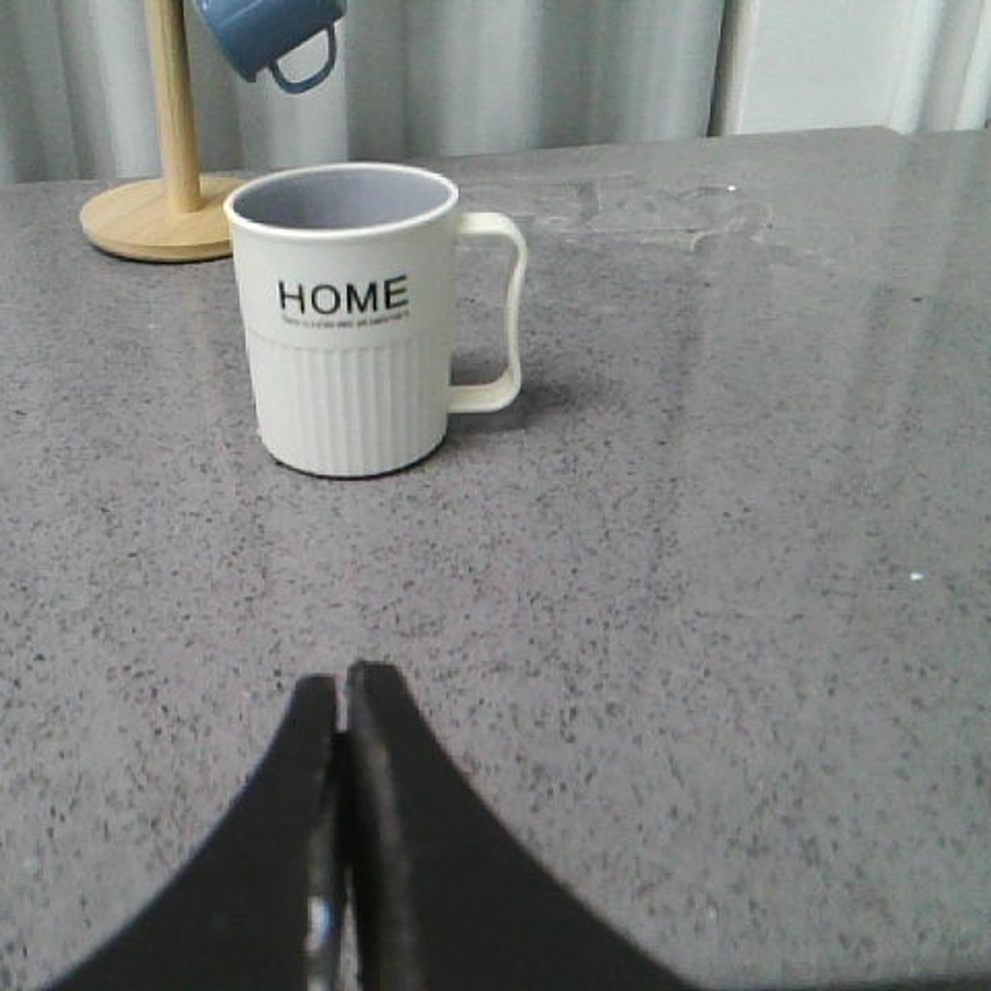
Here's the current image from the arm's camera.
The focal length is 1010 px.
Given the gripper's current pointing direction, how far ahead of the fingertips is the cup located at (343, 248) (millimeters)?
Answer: 220 mm
